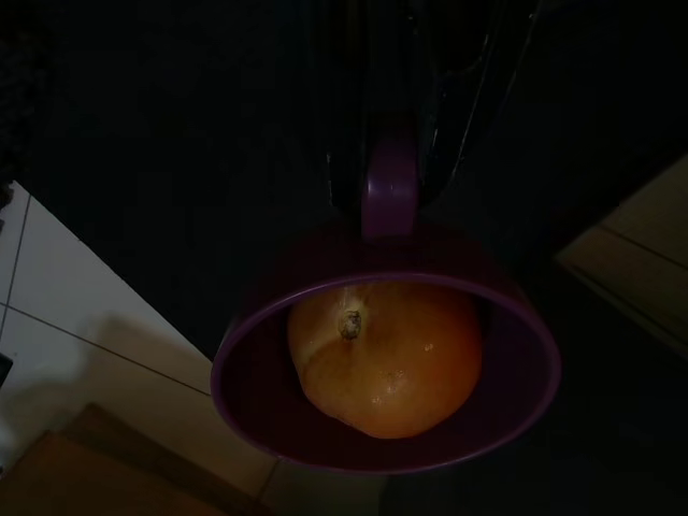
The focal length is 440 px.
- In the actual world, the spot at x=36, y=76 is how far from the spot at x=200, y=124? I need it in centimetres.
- 13.0 centimetres or so.
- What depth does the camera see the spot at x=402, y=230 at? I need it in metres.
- Close to 0.081 metres.
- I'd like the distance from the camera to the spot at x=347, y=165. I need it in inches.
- Maybe 2.8 inches.
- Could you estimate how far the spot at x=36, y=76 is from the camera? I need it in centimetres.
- 35.6 centimetres.
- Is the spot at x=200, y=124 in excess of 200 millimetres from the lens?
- Yes.
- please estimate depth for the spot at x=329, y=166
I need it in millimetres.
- About 70 millimetres.
